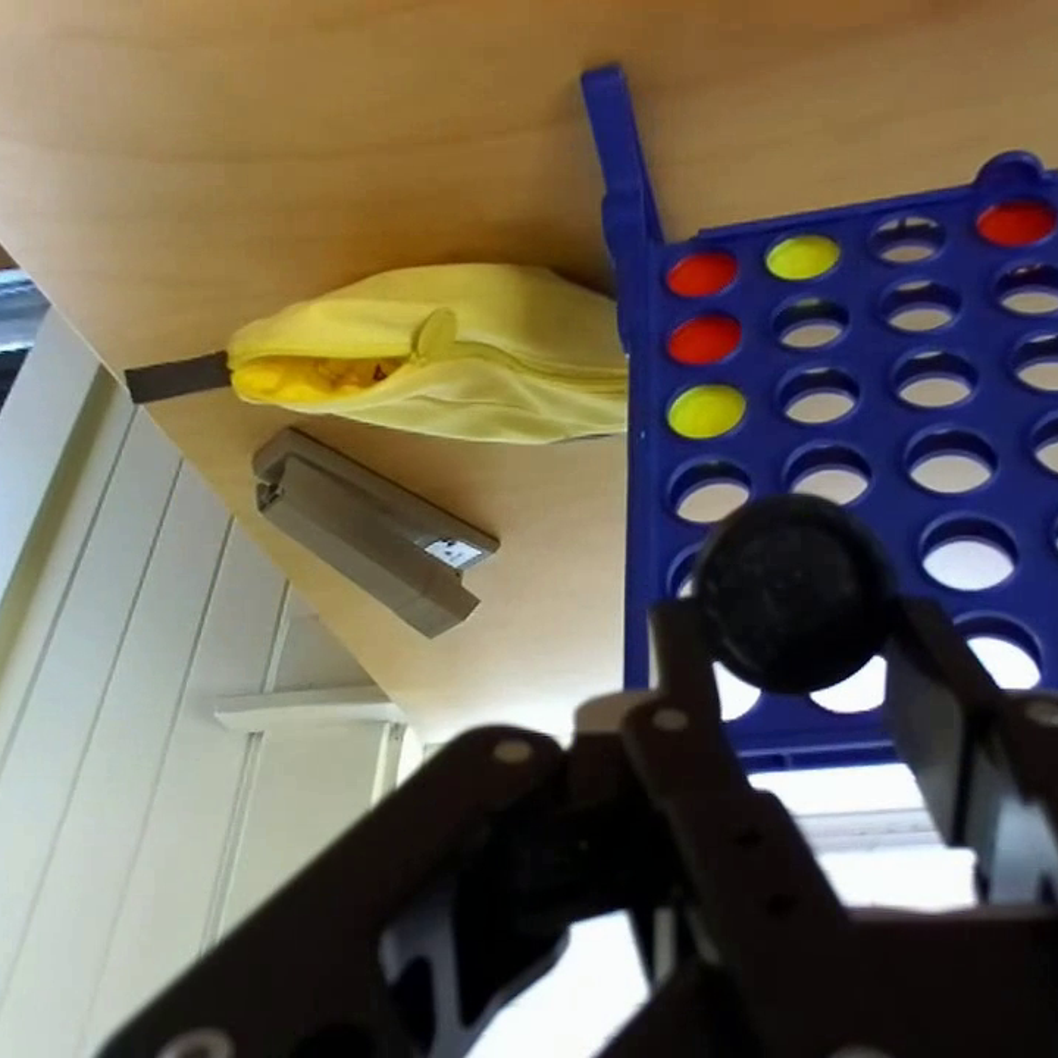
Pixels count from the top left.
To fit around the grey-brown stapler, the fingers should spread 5.6 cm.
The small white label sits 61.1 cm from the camera.
At full length, the grey-brown stapler measures close to 13.4 cm.
